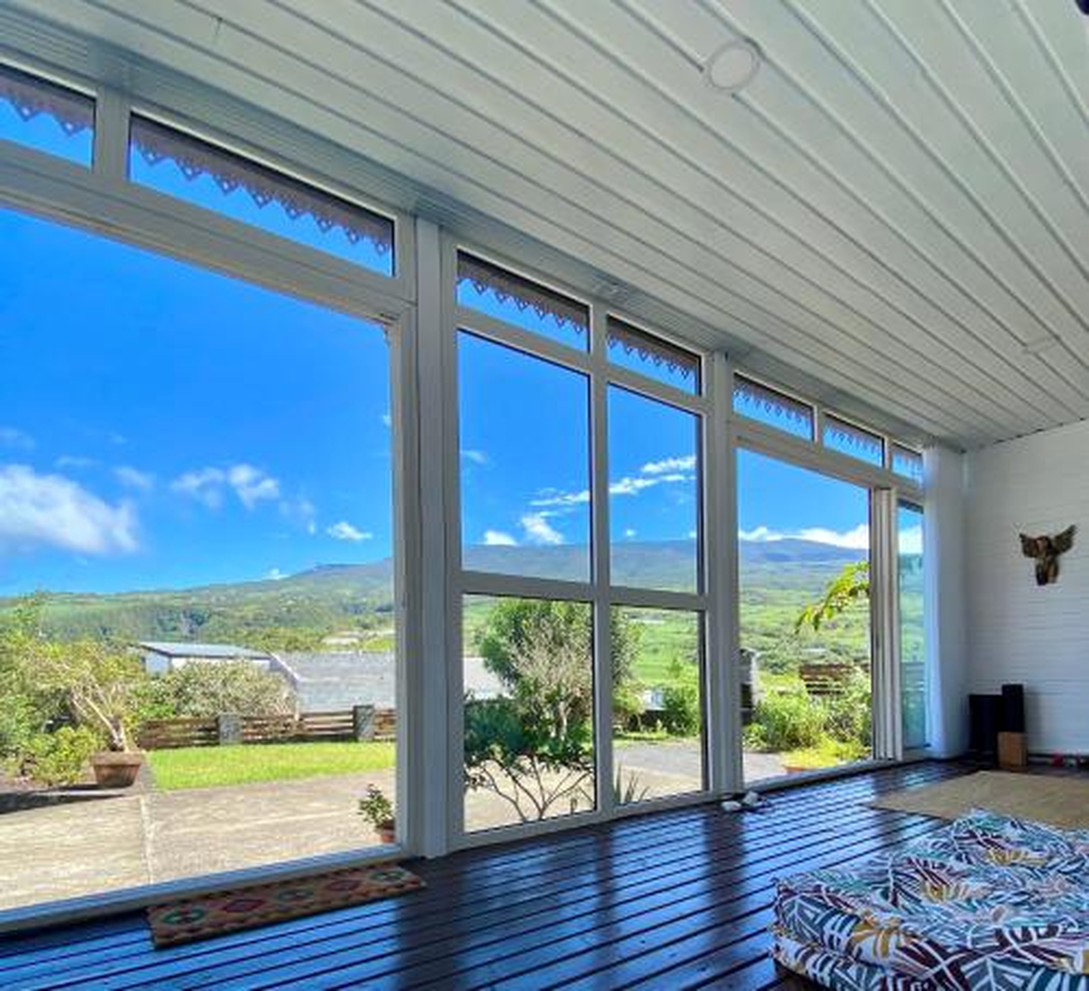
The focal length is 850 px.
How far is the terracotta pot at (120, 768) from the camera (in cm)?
358.4
